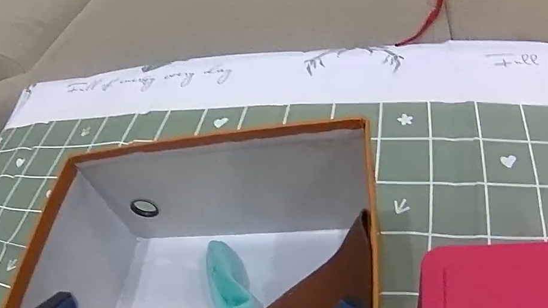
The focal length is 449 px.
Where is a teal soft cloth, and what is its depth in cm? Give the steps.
Location: (231, 288)
Edge pixels: (209, 294), (248, 277)
Size in pixels = √((248 − 209)² + (294 − 277)²) = 43 px
Real size ≈ 3.0 cm
Distance = focal length × real size / size in pixels = 449 × 3.0 / 43 = 31.3 cm
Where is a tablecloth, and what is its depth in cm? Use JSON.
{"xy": [515, 163], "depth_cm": 30.2}
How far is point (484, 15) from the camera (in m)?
0.433
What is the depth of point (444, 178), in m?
0.320
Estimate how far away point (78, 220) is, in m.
0.317
